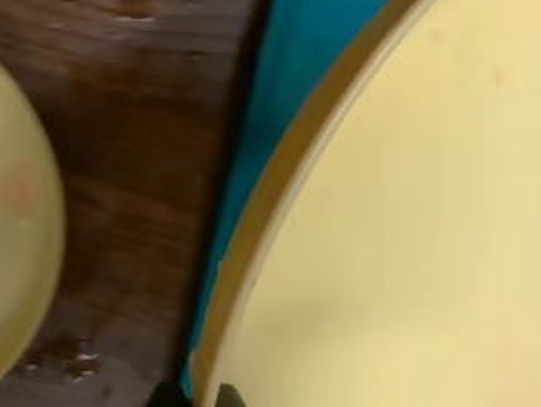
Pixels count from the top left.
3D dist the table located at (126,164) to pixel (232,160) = 5.0 cm
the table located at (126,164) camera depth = 28.0 cm
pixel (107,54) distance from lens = 27.4 cm
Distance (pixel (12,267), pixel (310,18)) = 18.0 cm
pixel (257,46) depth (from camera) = 29.7 cm
